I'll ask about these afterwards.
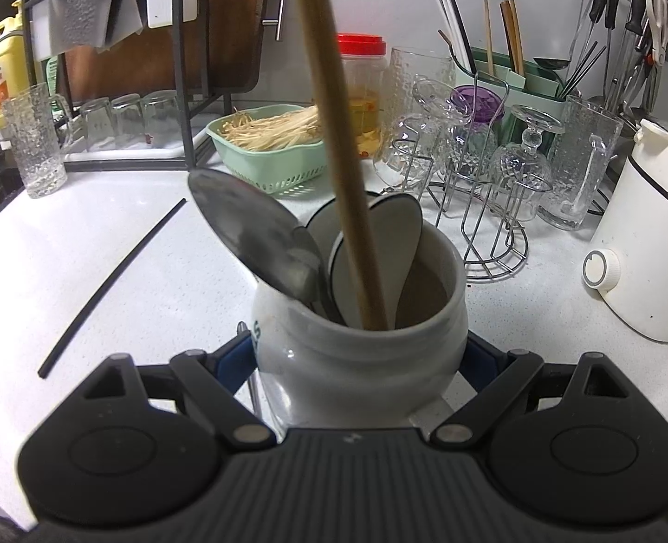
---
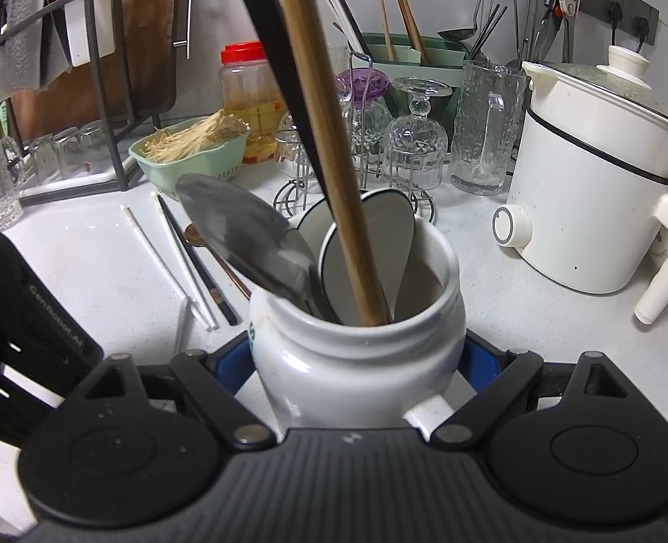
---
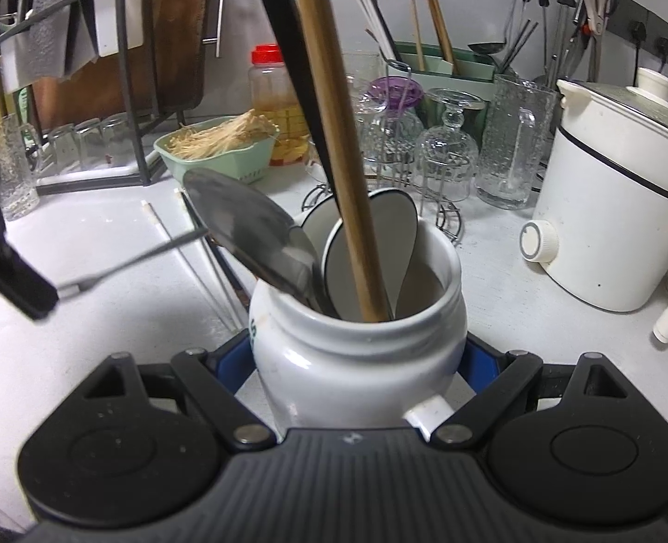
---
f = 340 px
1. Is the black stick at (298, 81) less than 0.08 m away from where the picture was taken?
yes
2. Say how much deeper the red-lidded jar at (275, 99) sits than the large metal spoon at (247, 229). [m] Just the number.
0.314
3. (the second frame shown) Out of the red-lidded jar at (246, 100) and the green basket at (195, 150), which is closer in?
green basket
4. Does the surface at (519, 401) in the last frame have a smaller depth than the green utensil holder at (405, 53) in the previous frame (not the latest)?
yes
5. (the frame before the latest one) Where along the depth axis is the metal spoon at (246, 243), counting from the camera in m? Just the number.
0.087
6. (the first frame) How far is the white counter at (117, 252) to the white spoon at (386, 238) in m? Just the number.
0.287
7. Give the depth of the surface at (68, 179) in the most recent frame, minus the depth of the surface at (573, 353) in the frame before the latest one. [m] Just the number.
0.198
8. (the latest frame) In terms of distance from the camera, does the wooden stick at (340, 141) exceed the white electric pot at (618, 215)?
no
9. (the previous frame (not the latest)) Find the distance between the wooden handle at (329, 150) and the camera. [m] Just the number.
0.060
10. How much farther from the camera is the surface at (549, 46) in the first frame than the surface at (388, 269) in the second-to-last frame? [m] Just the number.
0.242
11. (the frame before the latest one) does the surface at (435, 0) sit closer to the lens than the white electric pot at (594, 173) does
no
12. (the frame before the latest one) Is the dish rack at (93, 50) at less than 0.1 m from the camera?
no
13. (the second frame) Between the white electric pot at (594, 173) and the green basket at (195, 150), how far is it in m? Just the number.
0.381
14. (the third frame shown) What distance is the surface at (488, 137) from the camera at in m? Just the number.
0.348
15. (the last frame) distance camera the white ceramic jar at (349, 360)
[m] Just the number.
0.086
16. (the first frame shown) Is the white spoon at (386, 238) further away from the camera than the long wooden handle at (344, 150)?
yes
